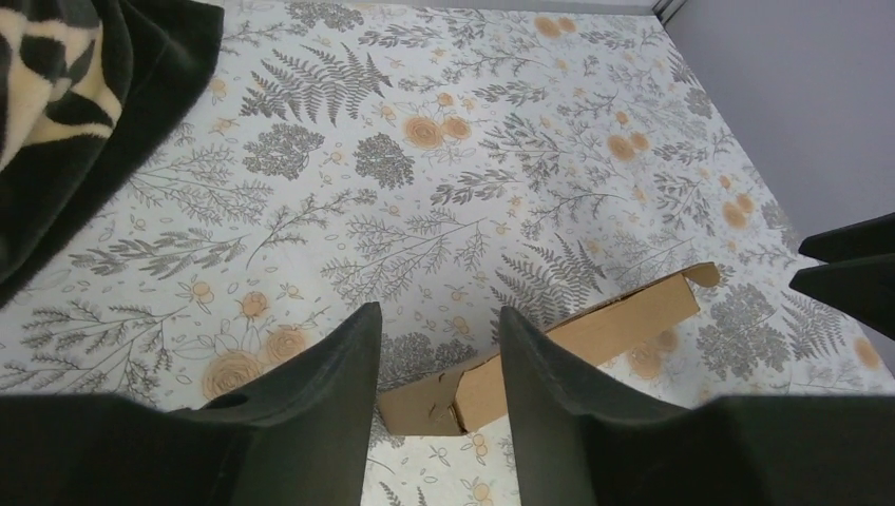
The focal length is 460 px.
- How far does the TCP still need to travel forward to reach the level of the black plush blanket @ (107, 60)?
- Roughly 258 millimetres ahead of the tips.
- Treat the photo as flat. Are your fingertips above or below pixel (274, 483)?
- The fingertips appear above pixel (274, 483) in the photo.
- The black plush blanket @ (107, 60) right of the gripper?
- no
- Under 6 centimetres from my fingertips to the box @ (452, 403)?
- no
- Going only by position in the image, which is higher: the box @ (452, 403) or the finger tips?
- In the image, the finger tips appear higher than the box @ (452, 403).
